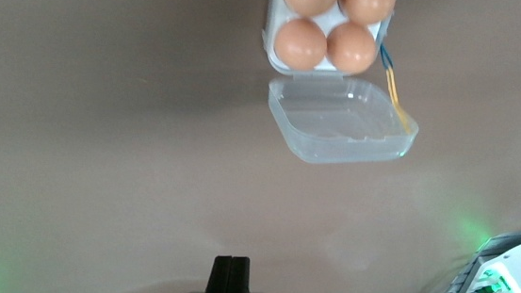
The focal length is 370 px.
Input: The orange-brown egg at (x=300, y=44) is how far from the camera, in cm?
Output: 29 cm
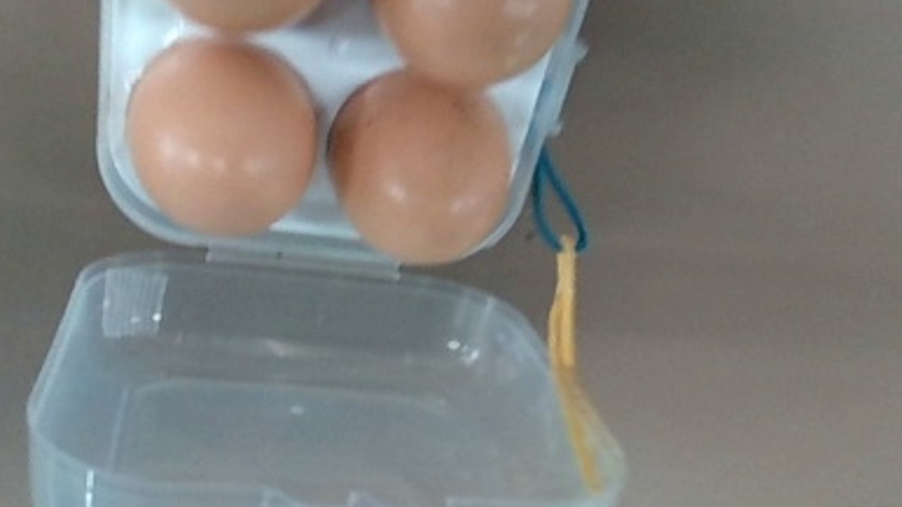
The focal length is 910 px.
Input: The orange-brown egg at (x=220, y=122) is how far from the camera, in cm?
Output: 19 cm
